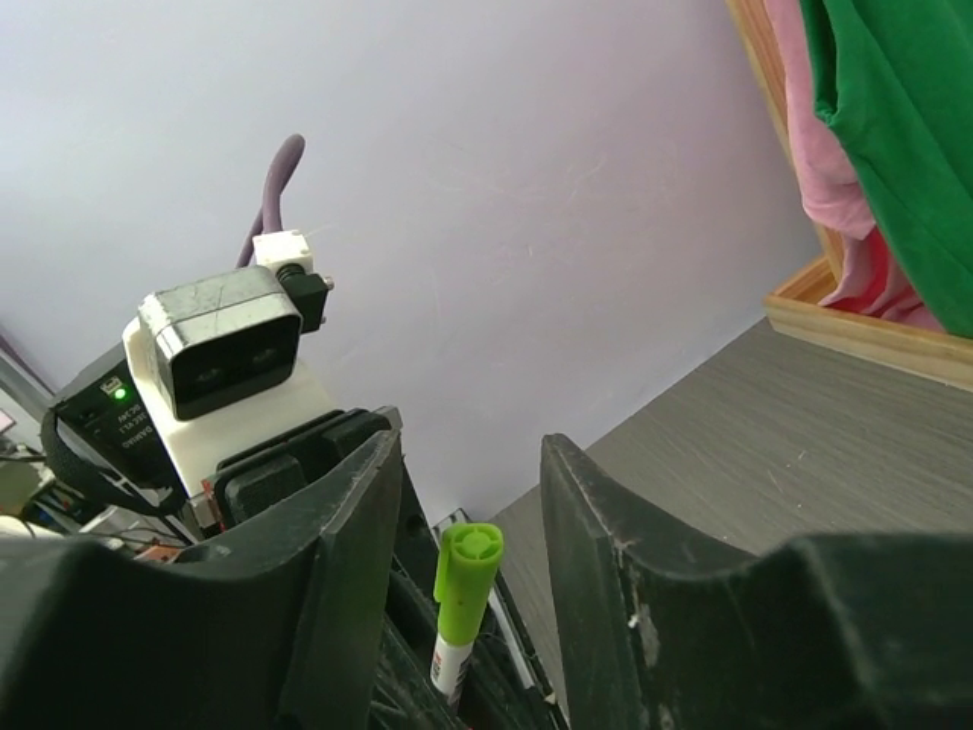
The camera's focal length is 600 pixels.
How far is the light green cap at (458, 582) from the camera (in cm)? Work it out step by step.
Real size: about 1.3 cm
Edge pixels: (436, 579), (492, 588)
Size in the image = sqrt((492 - 436)^2 + (588 - 579)^2) = 57 px
Depth = focal length * real size / size in the image = 600 * 1.3 / 57 = 13.7 cm
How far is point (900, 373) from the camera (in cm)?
60.9
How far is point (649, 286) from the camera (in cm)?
84.0
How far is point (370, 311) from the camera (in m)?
0.771
